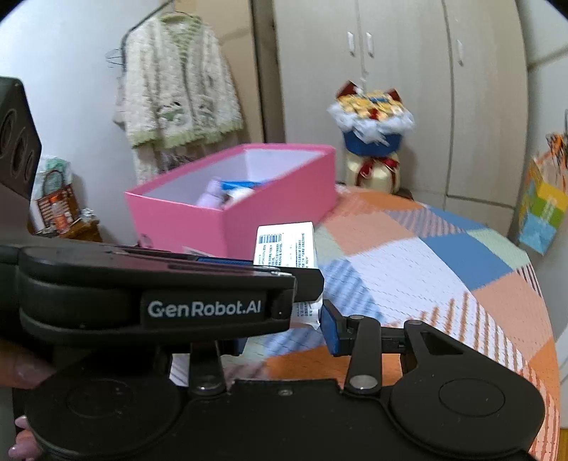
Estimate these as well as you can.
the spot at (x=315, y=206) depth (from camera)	39.3cm
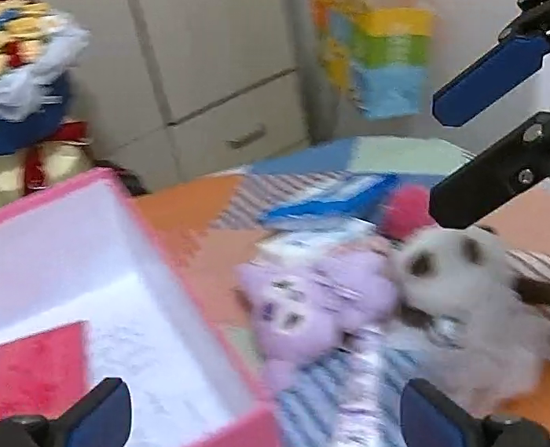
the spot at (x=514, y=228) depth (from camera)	49.0cm
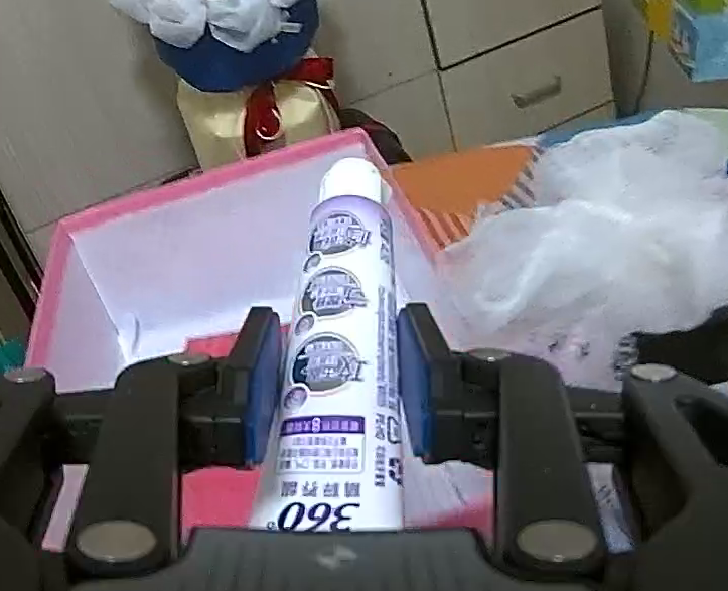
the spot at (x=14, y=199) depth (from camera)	101.5cm
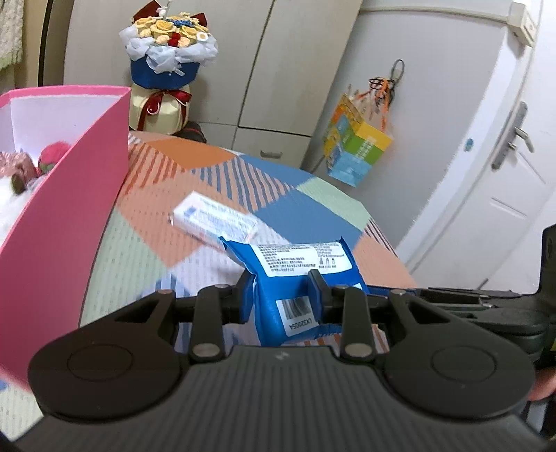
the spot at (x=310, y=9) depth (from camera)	72.1cm
